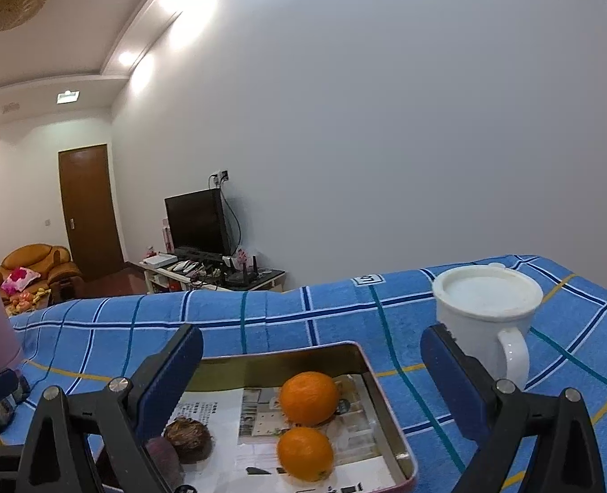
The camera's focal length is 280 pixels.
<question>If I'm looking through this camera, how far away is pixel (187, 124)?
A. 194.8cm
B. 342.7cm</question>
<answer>A. 194.8cm</answer>
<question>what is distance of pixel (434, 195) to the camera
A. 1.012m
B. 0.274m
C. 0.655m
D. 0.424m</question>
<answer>A. 1.012m</answer>
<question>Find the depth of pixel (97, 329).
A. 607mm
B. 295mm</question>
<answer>B. 295mm</answer>
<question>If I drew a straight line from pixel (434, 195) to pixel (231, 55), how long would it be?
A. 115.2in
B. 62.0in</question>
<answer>B. 62.0in</answer>
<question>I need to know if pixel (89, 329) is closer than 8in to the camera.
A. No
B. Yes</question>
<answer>A. No</answer>
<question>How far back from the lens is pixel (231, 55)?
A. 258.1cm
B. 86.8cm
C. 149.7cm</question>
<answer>C. 149.7cm</answer>
